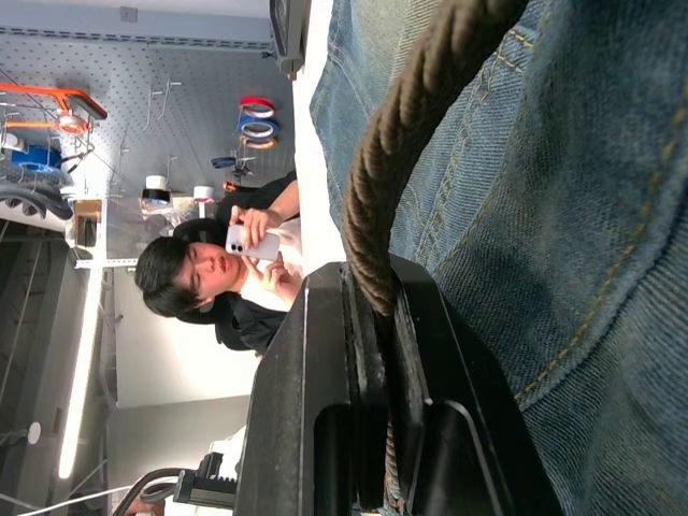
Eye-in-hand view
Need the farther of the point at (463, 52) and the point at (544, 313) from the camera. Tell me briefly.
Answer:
I'd go with the point at (544, 313).
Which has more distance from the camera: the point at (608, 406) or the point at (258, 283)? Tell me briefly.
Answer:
The point at (258, 283), by depth.
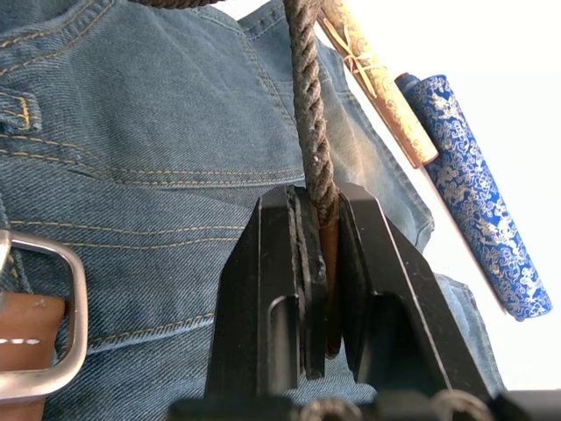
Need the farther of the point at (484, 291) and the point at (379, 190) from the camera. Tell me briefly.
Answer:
I'd go with the point at (484, 291).
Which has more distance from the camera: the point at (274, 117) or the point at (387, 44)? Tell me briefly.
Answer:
The point at (387, 44), by depth.
